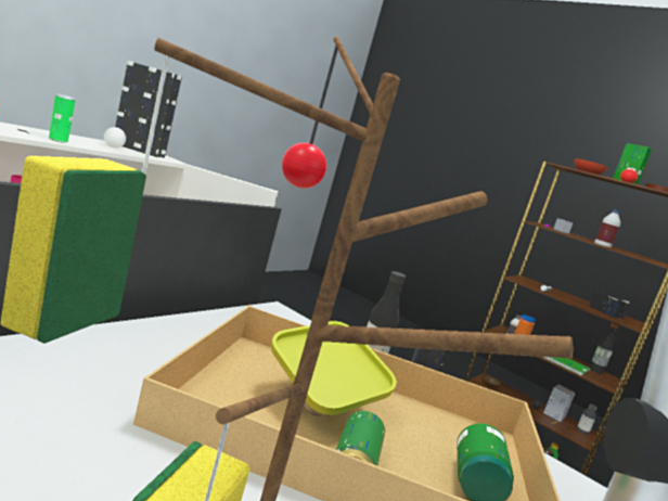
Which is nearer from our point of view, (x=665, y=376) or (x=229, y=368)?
(x=665, y=376)

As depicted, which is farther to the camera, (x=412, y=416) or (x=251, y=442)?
(x=412, y=416)

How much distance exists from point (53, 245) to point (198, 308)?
1020 millimetres

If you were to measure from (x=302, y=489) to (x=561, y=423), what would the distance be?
2.023 metres

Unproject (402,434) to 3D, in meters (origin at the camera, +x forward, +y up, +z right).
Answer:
(0.917, -0.326, 0.122)

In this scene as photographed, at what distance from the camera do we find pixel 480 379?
260.3 centimetres

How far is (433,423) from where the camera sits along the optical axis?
3.235 ft

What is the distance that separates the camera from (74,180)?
12.12 inches

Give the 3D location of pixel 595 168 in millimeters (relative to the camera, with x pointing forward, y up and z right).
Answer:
(2188, 347, 1110)

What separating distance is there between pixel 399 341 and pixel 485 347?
6.0 cm

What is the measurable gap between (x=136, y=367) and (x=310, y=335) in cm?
60.5

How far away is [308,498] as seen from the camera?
2.280 ft

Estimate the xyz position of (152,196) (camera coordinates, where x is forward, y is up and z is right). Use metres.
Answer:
(1.101, 0.113, -0.385)

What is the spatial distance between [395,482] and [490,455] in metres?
0.185

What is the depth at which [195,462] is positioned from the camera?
30.9 cm

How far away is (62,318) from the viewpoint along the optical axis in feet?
1.105

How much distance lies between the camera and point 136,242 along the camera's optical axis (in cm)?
110.1

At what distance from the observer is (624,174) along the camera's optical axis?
6.963 ft

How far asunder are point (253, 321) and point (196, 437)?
0.404 meters

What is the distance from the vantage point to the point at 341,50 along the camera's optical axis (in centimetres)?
45.6
